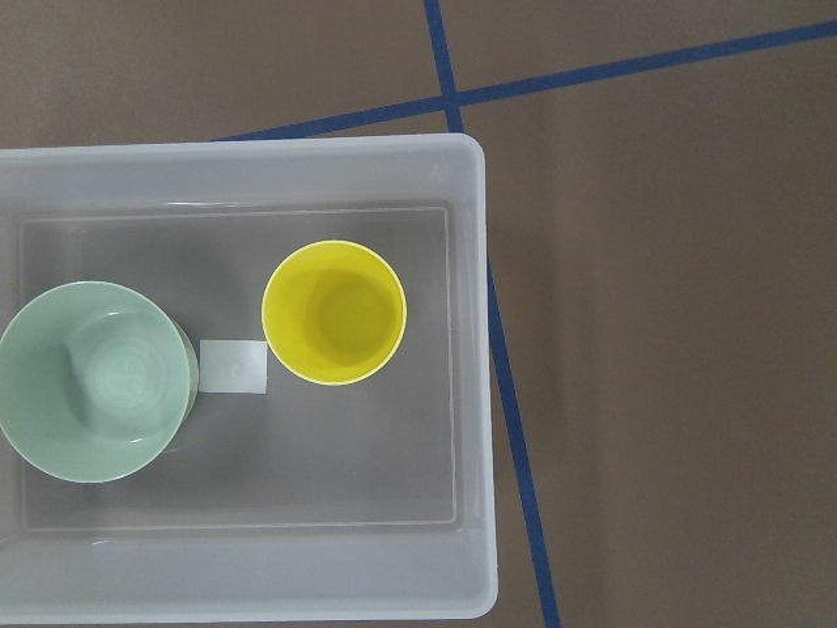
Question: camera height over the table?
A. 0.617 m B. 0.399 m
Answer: B

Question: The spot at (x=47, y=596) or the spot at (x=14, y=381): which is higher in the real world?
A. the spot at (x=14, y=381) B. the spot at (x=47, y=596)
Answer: B

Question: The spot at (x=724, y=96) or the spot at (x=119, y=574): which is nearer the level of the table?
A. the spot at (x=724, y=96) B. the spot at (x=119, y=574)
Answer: A

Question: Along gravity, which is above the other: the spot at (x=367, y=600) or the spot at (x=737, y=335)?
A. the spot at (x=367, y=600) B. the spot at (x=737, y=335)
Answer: A

